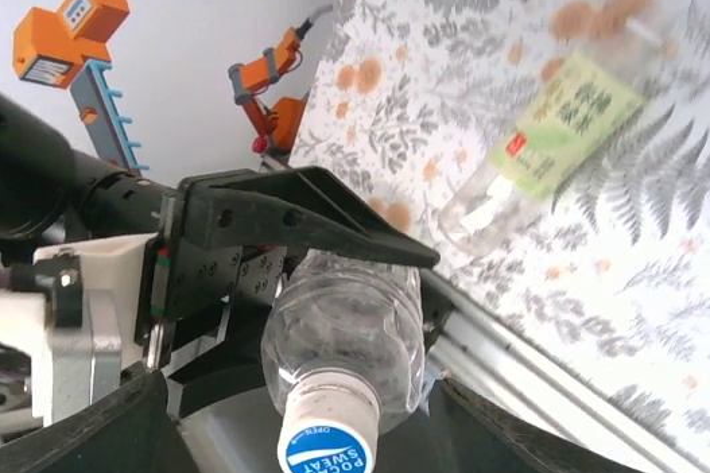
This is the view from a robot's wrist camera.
Which direction, right or left, would the blue-topped cap at pixel column 328, row 442 need to go to end up on the other side of the green-labelled bottle at pixel column 557, row 124 as seen by the camera?
Right.

If a fog effect that thickens with distance were added to this image, which of the blue-topped cap at pixel column 328, row 442 or the green-labelled bottle at pixel column 557, row 124 would stay more clearly visible?
The blue-topped cap.

Leaving out the nearer of the blue-topped cap at pixel column 328, row 442 and the green-labelled bottle at pixel column 557, row 124 to the camera, is the green-labelled bottle at pixel column 557, row 124 the one left?
Yes.

If the green-labelled bottle at pixel column 557, row 124 were shoved straight toward the blue-topped cap at pixel column 328, row 442, which way would it slide in the camera's view, right or left?
Left.

